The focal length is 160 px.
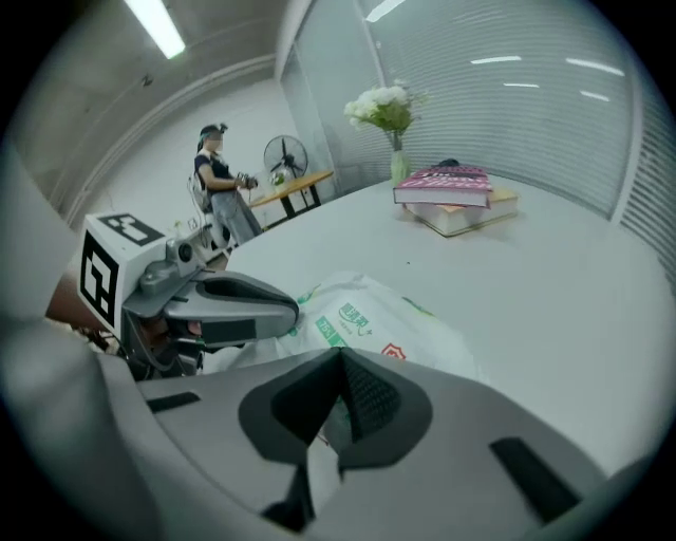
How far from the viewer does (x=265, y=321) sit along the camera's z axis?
0.376 feet

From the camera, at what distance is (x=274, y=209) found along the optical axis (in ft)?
9.52

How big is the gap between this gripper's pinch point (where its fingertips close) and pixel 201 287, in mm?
120

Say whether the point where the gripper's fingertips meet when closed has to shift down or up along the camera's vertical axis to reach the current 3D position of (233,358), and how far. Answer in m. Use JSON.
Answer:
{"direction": "down", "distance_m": 0.067}

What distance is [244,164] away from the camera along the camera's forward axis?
2.24m

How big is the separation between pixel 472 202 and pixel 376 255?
17.5 cm

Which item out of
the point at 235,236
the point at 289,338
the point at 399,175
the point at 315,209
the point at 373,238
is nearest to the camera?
the point at 289,338

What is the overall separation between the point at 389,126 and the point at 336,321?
476 mm

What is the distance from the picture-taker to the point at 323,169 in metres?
2.12

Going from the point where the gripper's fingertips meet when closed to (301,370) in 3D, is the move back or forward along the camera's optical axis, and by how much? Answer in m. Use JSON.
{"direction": "back", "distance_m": 0.036}

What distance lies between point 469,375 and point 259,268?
38.2 centimetres

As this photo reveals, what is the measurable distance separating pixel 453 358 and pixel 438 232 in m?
0.23

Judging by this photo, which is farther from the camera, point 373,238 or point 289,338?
point 373,238

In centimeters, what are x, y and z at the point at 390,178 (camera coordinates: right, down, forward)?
(37.0, -69.5, 106.1)

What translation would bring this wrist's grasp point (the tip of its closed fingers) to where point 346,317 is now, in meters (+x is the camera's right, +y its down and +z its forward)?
(0.012, -0.016, 0.018)

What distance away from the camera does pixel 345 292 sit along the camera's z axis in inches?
5.79

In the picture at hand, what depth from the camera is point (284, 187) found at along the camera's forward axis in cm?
127.9

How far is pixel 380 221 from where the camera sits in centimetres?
34.1

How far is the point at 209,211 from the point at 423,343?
6.294 ft

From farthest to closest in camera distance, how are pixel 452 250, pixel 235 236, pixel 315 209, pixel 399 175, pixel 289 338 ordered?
pixel 235 236
pixel 315 209
pixel 399 175
pixel 452 250
pixel 289 338

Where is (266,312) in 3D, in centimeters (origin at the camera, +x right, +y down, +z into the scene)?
(-5.7, 3.2, 11.6)

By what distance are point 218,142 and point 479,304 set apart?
2.25 meters

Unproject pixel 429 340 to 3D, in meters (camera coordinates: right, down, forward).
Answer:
(0.060, 0.047, 0.095)

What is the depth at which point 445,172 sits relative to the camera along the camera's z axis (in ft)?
0.92

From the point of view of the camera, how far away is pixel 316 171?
2416 mm

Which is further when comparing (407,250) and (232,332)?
(407,250)

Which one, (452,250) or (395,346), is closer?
(395,346)
